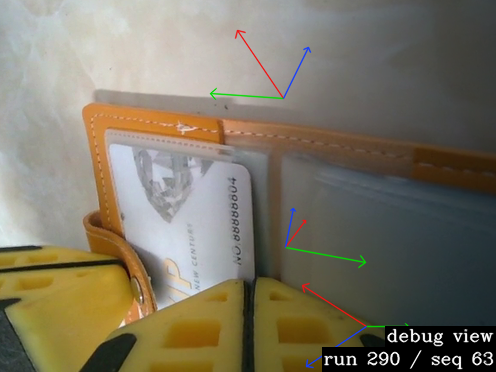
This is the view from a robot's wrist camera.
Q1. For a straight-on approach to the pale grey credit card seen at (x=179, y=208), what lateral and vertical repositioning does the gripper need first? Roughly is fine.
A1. 0.02 m to the left and 0.02 m up, roughly.

